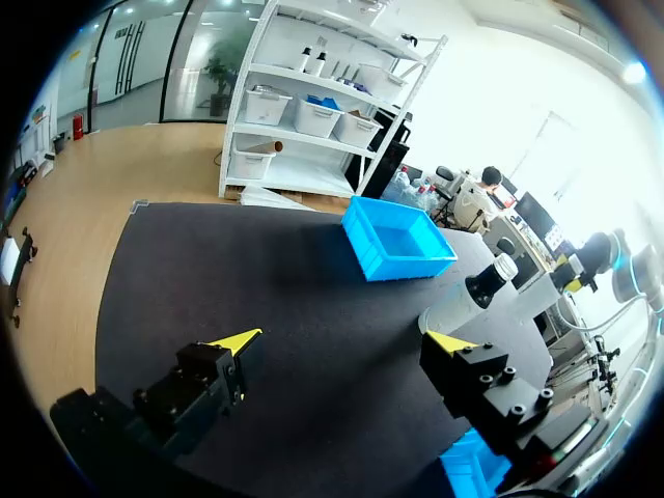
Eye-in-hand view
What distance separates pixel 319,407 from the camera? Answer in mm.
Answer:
219 mm.
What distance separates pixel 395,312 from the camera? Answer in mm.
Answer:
372 mm.
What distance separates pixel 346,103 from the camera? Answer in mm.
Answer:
1518 mm.
